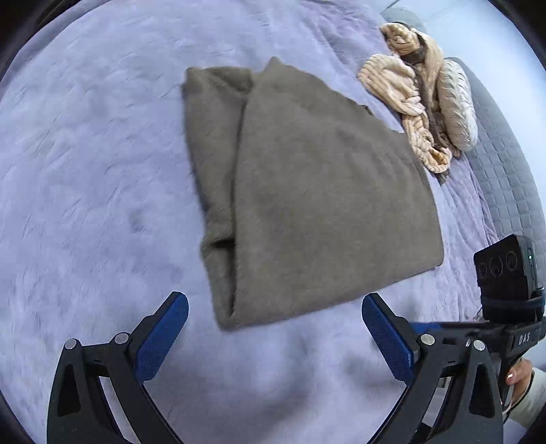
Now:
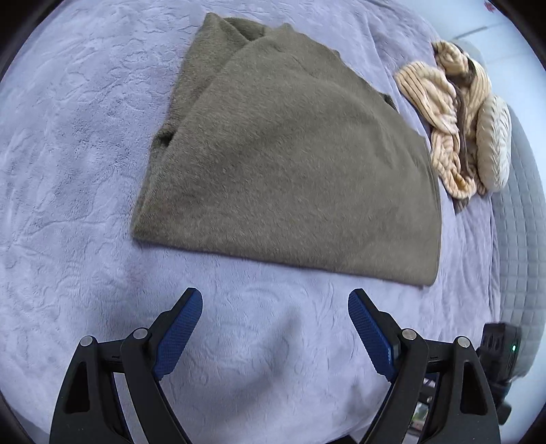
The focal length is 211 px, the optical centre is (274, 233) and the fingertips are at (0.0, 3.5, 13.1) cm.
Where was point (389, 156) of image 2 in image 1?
[387, 173]
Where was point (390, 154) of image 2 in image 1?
[387, 170]
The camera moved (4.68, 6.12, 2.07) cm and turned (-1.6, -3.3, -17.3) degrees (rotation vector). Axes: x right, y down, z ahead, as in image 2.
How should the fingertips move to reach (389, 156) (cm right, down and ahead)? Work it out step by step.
Match in image 1: (387, 173)
Lens distortion: too large to triangulate
Estimated depth ≈ 23.2 cm
Right of the camera ≈ 14.9 cm
Down from the camera ≈ -10.0 cm
From the fingertips = (right, down, depth) - fingertips = (14.9, -10.0, 23.2) - (0.0, 3.5, 13.1) = (14.9, -13.5, 10.1) cm
If I closed now, would that point be between the fingertips? no
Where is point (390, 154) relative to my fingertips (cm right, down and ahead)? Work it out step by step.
Match in image 1: (387, 170)
Lens distortion: too large to triangulate
Estimated depth ≈ 23.6 cm
Right of the camera ≈ 15.4 cm
Down from the camera ≈ -10.5 cm
From the fingertips = (right, down, depth) - fingertips = (15.4, -10.5, 23.6) - (0.0, 3.5, 13.1) = (15.4, -14.0, 10.5) cm
If I closed now, would that point be between the fingertips? no
